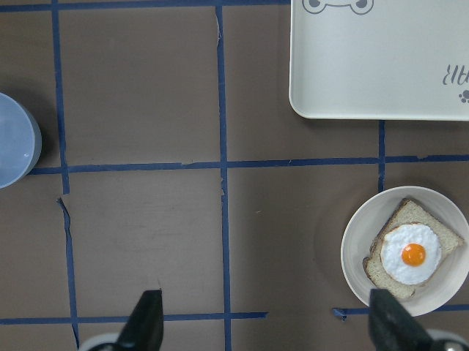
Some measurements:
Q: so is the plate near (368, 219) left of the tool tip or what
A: no
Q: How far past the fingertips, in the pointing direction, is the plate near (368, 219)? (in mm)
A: 357 mm
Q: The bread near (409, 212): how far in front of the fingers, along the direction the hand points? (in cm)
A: 34.3 cm
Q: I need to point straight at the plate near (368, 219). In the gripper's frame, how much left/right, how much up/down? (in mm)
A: right 187 mm, down 49 mm
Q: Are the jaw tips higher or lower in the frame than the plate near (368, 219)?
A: lower
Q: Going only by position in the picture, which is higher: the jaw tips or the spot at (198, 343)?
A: the jaw tips
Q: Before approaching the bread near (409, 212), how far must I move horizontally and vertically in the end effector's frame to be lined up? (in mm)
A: right 241 mm, down 34 mm
